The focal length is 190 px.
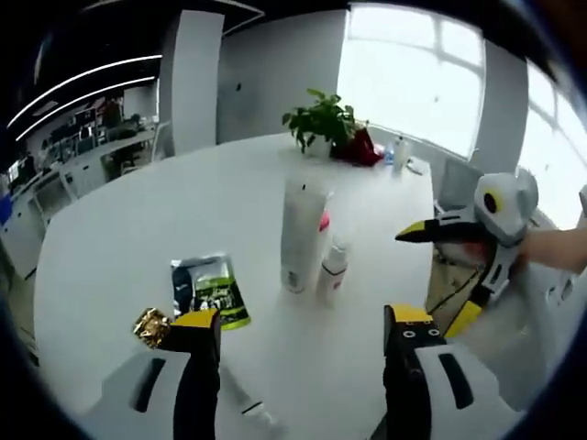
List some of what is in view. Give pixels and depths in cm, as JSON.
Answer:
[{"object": "white table", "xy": [138, 229], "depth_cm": 37.5}, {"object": "tall white tube", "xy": [301, 234], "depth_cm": 22.2}, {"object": "green sachet", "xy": [213, 291], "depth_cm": 28.1}, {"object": "small bottle", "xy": [332, 269], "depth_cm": 23.9}]

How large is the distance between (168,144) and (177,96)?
67.9cm

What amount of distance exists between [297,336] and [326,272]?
10.4 centimetres

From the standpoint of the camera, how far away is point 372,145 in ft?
3.12

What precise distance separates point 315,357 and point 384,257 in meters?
0.27

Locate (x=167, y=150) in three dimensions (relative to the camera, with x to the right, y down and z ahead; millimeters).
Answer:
(-1808, -960, 2126)

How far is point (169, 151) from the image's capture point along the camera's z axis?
2154 millimetres

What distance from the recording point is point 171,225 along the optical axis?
1.330 feet

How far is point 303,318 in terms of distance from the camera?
0.27m

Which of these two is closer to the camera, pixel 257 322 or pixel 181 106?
pixel 257 322

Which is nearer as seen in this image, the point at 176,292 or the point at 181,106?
the point at 176,292

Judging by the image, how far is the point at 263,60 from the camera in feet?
7.20

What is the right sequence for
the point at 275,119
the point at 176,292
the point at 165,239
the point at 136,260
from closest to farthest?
the point at 176,292 < the point at 136,260 < the point at 165,239 < the point at 275,119

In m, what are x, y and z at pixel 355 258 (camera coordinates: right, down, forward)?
(0.118, 0.080, 0.382)

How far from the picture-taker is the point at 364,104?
6.407 feet

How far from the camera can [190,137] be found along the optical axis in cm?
230.5

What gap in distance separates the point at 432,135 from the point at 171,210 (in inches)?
96.03

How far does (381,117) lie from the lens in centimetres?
193.4
